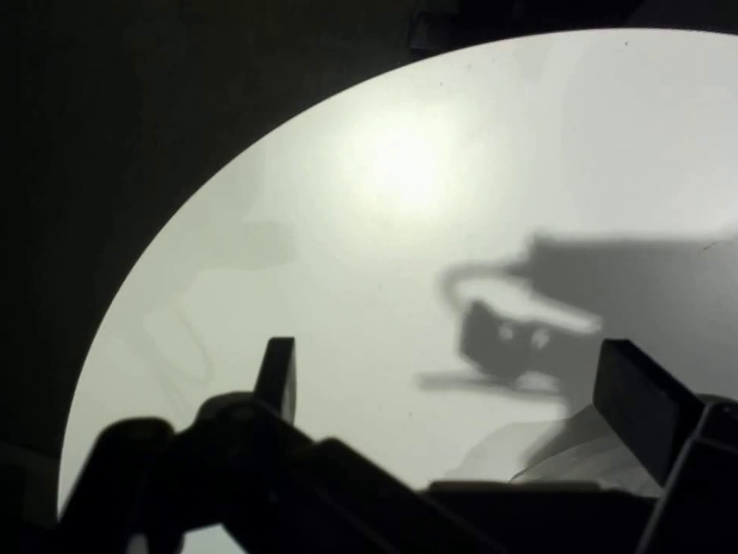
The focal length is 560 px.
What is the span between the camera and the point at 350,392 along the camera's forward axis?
512 millimetres

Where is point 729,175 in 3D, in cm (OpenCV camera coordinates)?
(26.8, -7.5, 43.3)

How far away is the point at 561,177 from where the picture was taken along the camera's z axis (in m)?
0.455

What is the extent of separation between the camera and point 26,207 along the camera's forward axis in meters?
1.485

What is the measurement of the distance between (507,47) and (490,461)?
0.344 m

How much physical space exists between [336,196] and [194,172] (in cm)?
99.1

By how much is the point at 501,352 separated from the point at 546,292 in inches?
2.44

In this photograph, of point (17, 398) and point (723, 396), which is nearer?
point (723, 396)

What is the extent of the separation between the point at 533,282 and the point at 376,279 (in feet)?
0.430

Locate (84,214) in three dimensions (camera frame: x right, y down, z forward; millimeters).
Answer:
(-747, -165, 1453)

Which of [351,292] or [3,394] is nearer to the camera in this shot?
[351,292]

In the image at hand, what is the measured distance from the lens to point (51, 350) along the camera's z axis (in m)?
1.532

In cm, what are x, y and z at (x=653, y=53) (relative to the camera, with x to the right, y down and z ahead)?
(21.2, -16.7, 43.3)

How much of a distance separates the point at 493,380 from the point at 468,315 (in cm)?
6.0

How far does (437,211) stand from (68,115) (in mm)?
1311

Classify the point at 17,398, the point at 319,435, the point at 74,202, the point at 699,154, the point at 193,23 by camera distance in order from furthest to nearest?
the point at 17,398, the point at 74,202, the point at 193,23, the point at 319,435, the point at 699,154

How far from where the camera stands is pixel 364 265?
1.624 ft

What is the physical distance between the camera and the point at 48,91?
1.426 metres

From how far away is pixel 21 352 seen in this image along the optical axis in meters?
1.554

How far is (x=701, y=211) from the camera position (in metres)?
0.440

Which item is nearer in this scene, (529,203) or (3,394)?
(529,203)

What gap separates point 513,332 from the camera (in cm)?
47.7

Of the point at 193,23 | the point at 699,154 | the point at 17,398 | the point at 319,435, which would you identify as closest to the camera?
the point at 699,154
